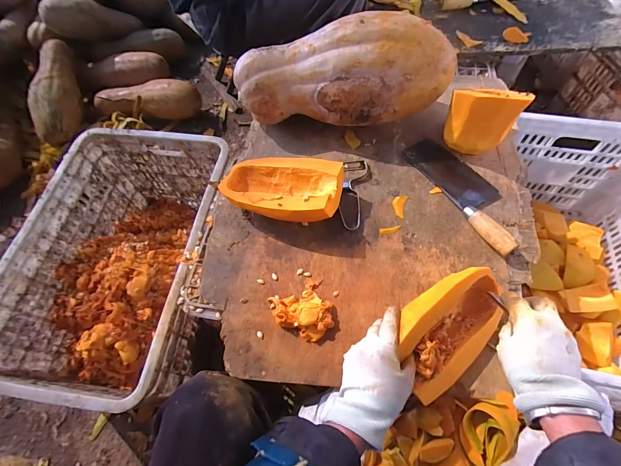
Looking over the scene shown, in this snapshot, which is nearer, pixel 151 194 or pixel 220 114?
pixel 151 194

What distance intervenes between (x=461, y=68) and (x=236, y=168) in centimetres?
58.7

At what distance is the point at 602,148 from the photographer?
68.8cm

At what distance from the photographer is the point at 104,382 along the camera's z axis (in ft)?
2.068

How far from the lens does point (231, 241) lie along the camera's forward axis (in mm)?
543

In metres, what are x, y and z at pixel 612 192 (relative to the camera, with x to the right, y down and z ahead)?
(0.728, -0.097, 0.761)

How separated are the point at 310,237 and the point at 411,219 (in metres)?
0.179

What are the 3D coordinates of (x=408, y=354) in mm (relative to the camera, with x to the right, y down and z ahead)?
(118, 146, 380)

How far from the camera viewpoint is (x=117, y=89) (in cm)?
99.9

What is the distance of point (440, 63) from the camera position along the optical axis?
533 mm

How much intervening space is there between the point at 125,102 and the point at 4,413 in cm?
88.2

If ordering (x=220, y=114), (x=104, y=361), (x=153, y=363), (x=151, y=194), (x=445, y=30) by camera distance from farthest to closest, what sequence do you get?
(x=220, y=114), (x=151, y=194), (x=445, y=30), (x=104, y=361), (x=153, y=363)

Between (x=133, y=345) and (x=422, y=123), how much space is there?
72.8 centimetres

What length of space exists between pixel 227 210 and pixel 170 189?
1.282ft

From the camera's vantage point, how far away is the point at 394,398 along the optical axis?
1.135 ft

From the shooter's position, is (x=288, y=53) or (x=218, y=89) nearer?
(x=288, y=53)

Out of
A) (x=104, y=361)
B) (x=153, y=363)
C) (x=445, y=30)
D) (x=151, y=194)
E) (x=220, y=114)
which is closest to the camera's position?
(x=153, y=363)

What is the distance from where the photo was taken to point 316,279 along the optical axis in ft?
1.676

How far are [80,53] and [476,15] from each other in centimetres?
118.3

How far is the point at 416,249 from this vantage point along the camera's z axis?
0.524 m

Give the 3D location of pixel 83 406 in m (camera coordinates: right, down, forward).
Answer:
(-0.323, 0.247, 0.451)

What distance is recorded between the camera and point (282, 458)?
30.2 centimetres
